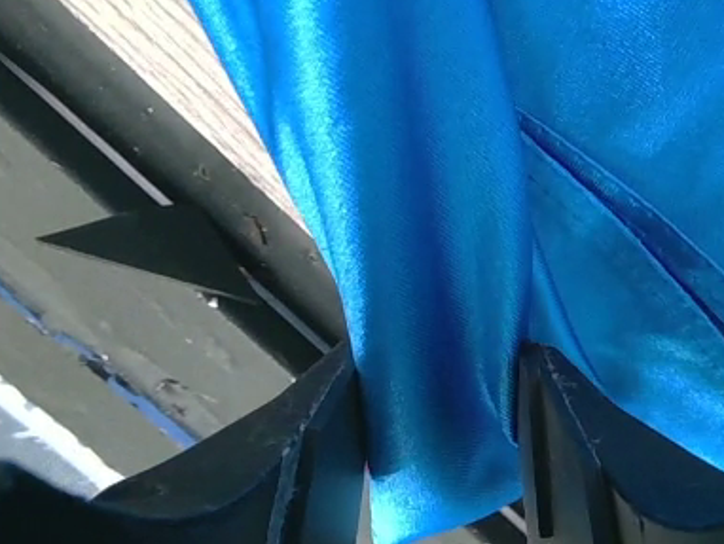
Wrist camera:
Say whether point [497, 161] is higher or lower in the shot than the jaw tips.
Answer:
Point [497, 161] is higher in the shot.
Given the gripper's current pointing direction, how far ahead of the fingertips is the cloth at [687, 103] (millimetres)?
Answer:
14 millimetres or so.
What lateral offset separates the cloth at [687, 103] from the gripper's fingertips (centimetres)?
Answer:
Something like 3.9 centimetres to the right.
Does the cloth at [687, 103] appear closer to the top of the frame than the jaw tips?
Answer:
Yes.
